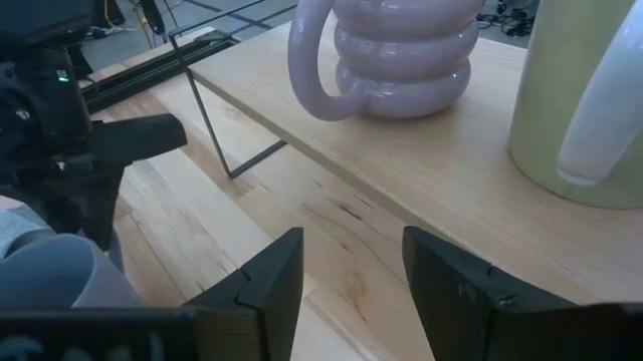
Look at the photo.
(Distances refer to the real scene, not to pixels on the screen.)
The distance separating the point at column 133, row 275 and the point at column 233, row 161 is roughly 7.0 in.
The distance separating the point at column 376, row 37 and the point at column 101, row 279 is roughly 9.4 in.
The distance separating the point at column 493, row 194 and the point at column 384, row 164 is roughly 2.3 in.
